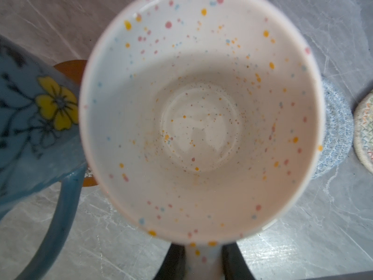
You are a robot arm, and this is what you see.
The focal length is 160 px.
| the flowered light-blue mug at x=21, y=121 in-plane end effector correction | left: 0.066 m; up: 0.067 m |
